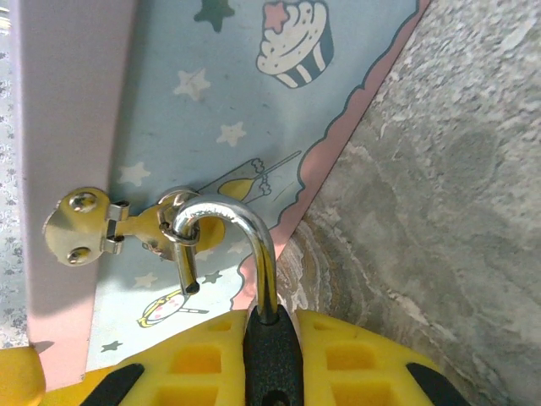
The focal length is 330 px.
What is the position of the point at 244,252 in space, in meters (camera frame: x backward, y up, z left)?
(-0.112, -0.017, 0.009)

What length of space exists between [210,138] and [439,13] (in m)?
0.058

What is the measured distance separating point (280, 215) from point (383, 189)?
0.035m

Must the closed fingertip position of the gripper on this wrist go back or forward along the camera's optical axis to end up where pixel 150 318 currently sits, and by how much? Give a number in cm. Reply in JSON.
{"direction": "forward", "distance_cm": 2.5}

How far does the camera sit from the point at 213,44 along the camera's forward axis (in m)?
0.066

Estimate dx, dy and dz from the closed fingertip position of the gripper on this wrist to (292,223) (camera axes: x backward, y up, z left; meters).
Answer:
(-0.016, 0.029, -0.006)

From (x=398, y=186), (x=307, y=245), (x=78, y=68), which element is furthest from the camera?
(x=307, y=245)

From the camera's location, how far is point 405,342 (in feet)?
0.255

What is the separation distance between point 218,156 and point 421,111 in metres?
0.049

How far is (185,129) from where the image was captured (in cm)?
7.5

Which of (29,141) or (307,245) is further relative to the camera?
(307,245)

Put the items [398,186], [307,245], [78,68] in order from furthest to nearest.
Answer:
1. [307,245]
2. [398,186]
3. [78,68]

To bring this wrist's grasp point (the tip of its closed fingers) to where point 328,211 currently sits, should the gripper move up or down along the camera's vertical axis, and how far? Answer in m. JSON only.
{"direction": "up", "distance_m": 0.033}

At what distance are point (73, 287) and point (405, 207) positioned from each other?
90 millimetres

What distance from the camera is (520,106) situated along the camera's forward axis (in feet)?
0.193

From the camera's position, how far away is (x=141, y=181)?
3.09 inches

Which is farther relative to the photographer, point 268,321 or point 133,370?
point 268,321

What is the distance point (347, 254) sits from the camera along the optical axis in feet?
0.306

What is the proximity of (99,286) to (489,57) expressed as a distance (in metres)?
0.112

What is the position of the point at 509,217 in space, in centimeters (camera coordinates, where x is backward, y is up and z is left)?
(-6.0, -0.3, -4.4)

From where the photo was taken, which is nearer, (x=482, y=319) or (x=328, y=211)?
(x=482, y=319)

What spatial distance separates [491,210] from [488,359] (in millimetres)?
29

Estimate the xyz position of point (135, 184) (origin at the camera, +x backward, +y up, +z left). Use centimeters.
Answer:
(-7.8, 0.4, 3.2)

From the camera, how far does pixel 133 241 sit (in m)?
0.090

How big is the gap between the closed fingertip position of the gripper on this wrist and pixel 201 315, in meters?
0.046

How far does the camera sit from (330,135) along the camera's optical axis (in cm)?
9.1

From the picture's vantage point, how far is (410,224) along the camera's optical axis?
77 millimetres
